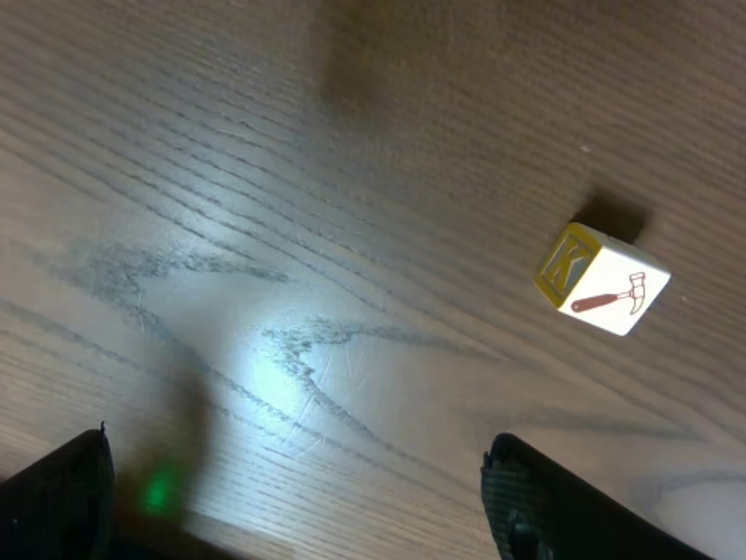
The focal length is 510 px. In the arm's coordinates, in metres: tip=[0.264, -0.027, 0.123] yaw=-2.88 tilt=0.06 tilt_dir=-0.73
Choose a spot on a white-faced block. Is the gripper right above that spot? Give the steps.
White-faced block: pixel (600, 280)
Going straight down, the gripper lands at: (308, 235)
Error right in the picture ≈ 0.111 m
Error up in the picture ≈ -0.004 m
Picture right, in the arm's axes = (cos(yaw), sin(yaw)) = (cos(-2.88), sin(-2.88)) = (-0.966, -0.259)
Picture up, in the arm's axes = (-sin(yaw), cos(yaw)) = (0.259, -0.966)
Move = error right × picture right + error up × picture up = 0.111 × (-0.966, -0.259) + (-0.004) × (0.259, -0.966) = (-0.108, -0.025) m
New position = tip + move = (0.264, -0.027) + (-0.108, -0.025) = (0.156, -0.052) m
Distance to move = √((-0.108)² + (-0.025)²) = 0.111 m
Lined up (within 0.02 m)? 0.111 ≥ 0.02, so no
